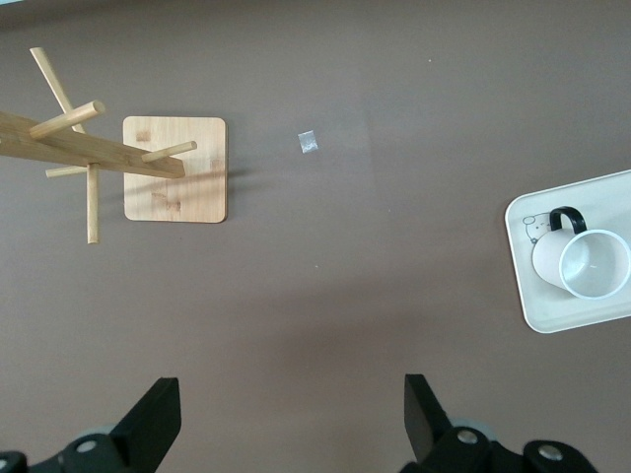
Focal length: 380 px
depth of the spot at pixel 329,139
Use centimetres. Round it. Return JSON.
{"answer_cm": 58}
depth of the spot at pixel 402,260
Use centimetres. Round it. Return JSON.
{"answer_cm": 59}
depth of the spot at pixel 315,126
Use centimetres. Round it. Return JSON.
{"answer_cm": 58}
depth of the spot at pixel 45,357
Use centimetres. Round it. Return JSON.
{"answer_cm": 63}
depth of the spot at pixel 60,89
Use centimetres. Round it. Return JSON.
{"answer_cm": 35}
